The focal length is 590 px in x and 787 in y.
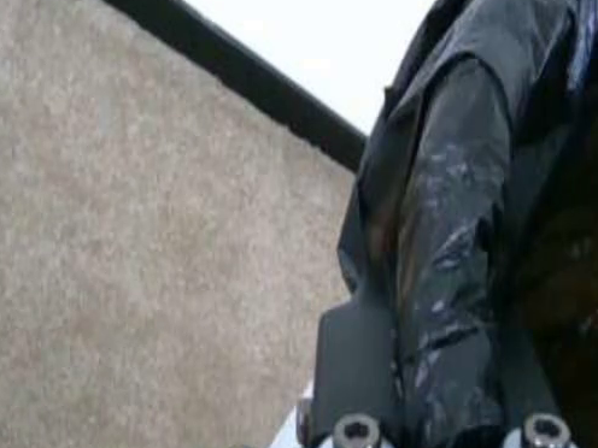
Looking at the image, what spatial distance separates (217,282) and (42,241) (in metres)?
0.174

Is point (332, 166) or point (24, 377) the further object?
point (332, 166)

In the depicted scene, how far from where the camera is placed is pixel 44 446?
47.6cm

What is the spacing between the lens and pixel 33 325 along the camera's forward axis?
51.6 centimetres

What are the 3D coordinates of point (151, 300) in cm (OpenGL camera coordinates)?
(-14.2, -5.7, -59.2)

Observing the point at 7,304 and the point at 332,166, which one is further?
the point at 332,166

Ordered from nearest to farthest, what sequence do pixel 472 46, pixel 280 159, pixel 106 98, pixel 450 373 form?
pixel 450 373, pixel 472 46, pixel 106 98, pixel 280 159

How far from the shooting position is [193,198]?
0.681m

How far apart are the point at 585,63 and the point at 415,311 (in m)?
0.071

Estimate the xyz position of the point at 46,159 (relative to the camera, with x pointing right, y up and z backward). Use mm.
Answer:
(-239, 45, -596)

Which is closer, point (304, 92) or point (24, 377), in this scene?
point (24, 377)

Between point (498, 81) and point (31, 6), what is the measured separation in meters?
0.646

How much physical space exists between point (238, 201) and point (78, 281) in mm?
213

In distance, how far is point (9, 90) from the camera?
608 mm

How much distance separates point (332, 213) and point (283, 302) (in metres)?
0.146

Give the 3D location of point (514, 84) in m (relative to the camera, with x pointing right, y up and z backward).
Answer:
(0.049, 0.024, -0.133)

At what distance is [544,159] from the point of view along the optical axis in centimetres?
14.3

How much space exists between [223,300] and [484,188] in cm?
53.6

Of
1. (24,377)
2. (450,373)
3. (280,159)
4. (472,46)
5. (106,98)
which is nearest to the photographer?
(450,373)

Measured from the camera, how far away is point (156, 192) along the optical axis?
0.655 meters

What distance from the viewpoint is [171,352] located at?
0.577m

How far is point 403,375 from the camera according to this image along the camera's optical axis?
4.46 inches

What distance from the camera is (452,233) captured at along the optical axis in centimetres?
11.7
